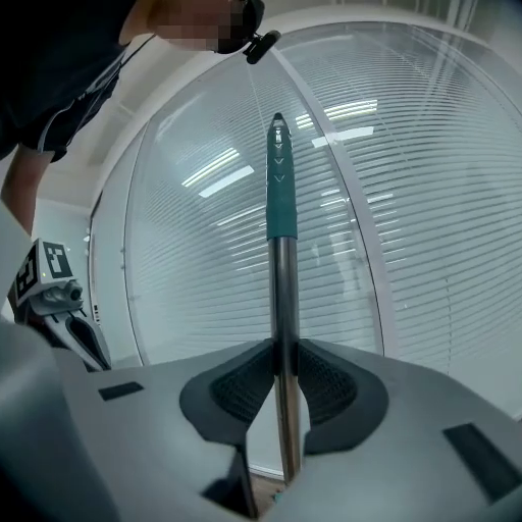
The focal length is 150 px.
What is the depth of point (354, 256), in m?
0.299
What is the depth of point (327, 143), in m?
0.320
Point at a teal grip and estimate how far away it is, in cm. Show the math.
Pixel: (279, 194)
Edges: (266, 177), (294, 177)
Apparent span = 294 - 266 = 28 px
Physical span ≈ 2.2 cm
Distance from the camera = focal length × physical span / apparent span = 150 × 2.2 / 28 = 11.8 cm
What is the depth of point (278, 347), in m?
0.099
